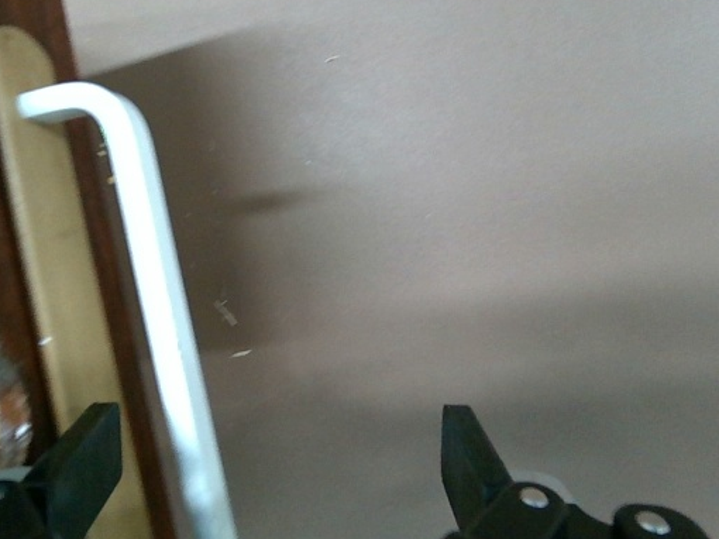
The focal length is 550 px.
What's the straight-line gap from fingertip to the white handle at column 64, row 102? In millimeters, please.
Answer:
Straight-line range from the fingertips to the white handle at column 64, row 102: 112 millimeters.
